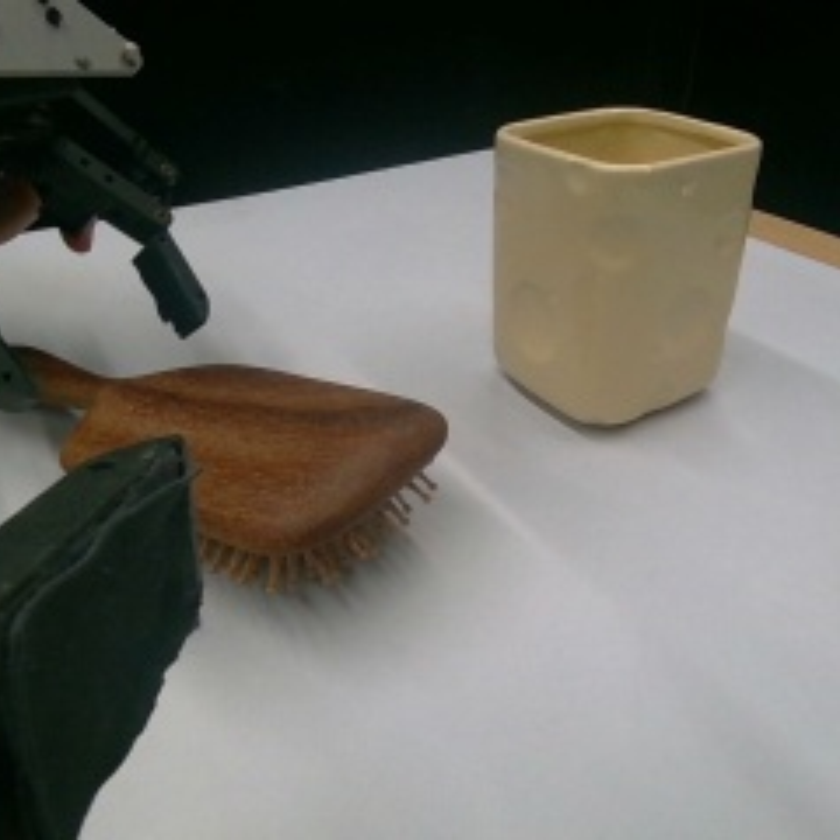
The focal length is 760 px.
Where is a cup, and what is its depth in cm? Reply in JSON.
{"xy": [621, 180], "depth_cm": 25.4}
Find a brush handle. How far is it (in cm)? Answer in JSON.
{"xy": [64, 383], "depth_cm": 30.0}
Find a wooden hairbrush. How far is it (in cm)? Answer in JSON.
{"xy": [313, 449], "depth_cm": 22.3}
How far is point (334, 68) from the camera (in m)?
1.16
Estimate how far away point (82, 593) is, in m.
0.07
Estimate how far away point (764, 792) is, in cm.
18.6
